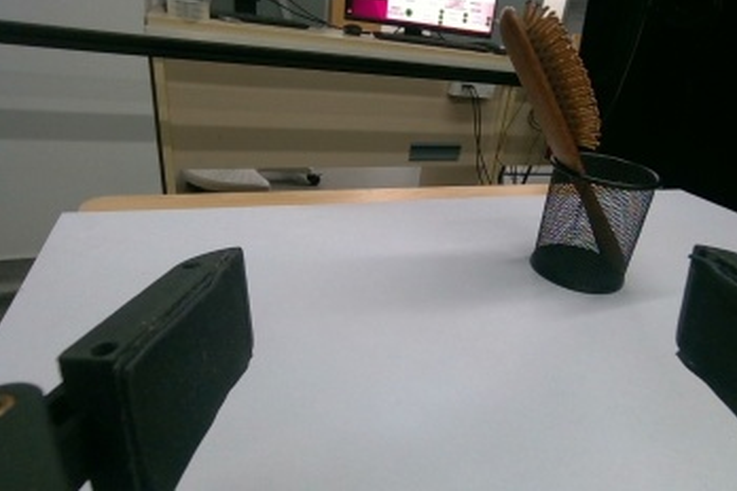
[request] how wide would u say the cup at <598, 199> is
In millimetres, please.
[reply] 77
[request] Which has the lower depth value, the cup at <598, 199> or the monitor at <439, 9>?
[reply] cup
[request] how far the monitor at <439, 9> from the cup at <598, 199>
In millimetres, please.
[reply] 1703
